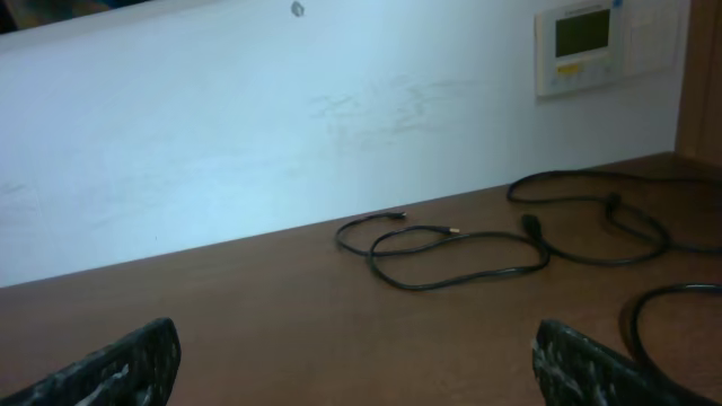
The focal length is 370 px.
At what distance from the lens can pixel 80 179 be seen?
1.976ft

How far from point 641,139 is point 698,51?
14.5cm

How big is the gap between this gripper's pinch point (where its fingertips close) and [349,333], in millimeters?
306

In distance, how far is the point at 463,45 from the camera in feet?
1.83

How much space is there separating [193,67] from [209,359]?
0.41 meters

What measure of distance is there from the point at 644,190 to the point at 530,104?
8.22 inches

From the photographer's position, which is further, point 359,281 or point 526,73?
point 526,73

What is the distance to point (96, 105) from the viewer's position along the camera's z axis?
558mm

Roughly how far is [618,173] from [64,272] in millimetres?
990

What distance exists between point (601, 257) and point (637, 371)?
41.8 centimetres

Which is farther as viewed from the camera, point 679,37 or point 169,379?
point 679,37

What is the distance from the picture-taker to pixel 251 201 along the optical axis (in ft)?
2.08

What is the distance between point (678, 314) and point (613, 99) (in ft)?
1.35

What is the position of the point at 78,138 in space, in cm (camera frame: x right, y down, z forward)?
(-44.3, -10.1, 57.6)

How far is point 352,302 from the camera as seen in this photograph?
1.408ft

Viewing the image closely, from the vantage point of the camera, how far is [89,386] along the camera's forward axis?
64 millimetres

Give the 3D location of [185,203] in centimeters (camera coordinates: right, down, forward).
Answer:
(-29.7, 0.3, 63.0)

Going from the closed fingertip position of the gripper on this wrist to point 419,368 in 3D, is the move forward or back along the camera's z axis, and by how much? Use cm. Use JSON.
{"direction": "forward", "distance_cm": 23.0}

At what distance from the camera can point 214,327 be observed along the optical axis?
437mm

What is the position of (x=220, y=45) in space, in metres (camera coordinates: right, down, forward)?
(-0.202, -0.231, 0.537)

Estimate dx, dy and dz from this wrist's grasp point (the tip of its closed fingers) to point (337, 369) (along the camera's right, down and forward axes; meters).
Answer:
(-0.018, 0.122, 0.247)

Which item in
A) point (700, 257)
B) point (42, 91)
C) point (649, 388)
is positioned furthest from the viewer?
point (42, 91)

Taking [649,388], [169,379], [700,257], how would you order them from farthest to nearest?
[700,257] > [169,379] > [649,388]

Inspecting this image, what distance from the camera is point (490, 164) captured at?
0.63m

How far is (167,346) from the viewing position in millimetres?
89

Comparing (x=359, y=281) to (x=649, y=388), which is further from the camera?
(x=359, y=281)

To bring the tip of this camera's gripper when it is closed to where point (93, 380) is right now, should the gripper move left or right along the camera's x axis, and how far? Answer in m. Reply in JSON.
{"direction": "left", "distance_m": 0.047}
